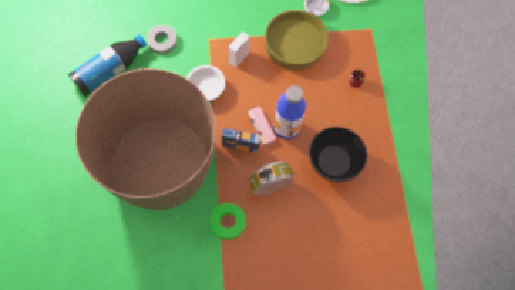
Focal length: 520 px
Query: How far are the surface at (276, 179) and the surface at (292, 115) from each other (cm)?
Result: about 12 cm
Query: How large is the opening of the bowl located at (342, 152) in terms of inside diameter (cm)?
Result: about 11 cm
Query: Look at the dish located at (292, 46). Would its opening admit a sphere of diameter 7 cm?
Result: yes
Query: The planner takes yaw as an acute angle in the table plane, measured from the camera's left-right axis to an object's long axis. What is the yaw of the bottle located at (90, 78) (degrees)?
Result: about 41°
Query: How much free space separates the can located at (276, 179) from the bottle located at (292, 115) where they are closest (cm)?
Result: about 7 cm
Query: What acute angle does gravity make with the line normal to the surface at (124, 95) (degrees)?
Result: about 83°
